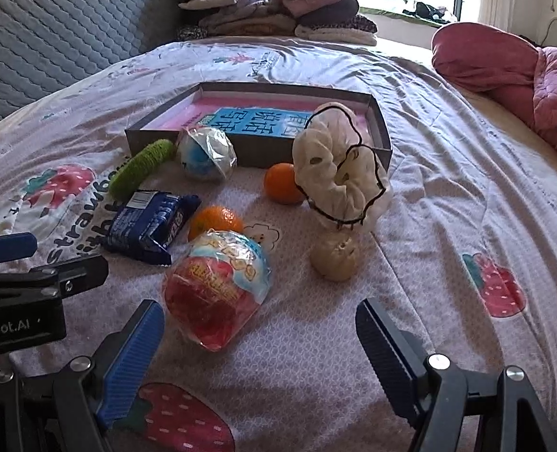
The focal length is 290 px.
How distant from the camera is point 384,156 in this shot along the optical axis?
0.877ft

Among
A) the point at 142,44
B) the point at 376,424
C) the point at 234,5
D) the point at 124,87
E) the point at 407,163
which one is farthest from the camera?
the point at 234,5

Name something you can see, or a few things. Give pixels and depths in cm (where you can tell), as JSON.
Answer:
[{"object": "grey quilted headboard", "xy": [3, 35]}, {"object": "red wrapped egg", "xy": [220, 282], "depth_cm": 14.0}]

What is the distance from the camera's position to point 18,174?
0.278 m

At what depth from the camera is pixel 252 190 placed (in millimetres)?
262

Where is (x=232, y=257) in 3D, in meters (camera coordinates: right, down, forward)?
(-0.024, 0.017, 0.150)

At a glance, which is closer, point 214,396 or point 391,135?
point 214,396

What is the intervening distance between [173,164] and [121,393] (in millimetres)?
265

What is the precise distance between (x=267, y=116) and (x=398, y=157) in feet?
0.637

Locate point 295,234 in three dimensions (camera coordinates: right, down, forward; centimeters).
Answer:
(1.3, 0.7, 22.4)

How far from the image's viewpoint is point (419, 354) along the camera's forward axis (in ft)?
0.253

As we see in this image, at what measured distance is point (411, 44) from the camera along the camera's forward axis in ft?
7.456

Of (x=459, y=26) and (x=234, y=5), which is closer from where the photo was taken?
(x=459, y=26)

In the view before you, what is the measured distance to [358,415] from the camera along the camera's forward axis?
12.7cm

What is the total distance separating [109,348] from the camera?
0.074 meters

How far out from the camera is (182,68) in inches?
24.98

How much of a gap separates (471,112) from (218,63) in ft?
1.990

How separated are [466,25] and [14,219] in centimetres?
117.9
